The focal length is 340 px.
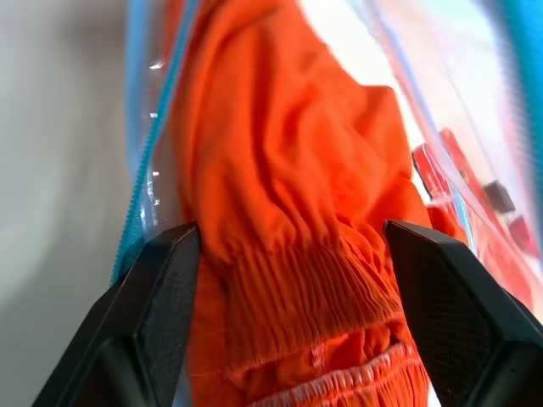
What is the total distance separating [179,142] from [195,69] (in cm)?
2.3

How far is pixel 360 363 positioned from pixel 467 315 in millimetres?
39

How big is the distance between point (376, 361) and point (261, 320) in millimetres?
35

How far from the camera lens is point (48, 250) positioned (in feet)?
0.363

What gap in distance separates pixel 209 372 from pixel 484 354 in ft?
0.211

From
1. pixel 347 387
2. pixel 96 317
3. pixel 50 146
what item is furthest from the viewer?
pixel 50 146

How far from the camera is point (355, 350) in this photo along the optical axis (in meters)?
0.093

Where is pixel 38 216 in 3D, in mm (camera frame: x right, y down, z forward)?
(-78, 5, 113)

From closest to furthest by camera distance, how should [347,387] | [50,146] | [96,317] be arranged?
[96,317] → [347,387] → [50,146]

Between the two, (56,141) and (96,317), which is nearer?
(96,317)

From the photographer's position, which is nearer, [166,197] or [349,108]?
[166,197]

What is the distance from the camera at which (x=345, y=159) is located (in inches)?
4.83

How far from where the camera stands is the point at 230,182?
9.7cm

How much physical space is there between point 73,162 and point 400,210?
0.134 meters

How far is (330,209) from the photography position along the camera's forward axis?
107 mm

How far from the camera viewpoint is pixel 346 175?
121 mm

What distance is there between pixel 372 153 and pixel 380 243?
4.1 centimetres

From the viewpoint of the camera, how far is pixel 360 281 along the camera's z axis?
9.8 centimetres

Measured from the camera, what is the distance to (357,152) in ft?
0.424

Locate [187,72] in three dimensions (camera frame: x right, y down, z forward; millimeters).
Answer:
(-24, -39, 99)

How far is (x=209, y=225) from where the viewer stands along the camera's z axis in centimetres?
9.4

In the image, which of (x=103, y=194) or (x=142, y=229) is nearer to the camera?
(x=142, y=229)

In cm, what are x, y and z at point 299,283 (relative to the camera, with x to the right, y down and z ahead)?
(0.9, 2.2, 9.4)
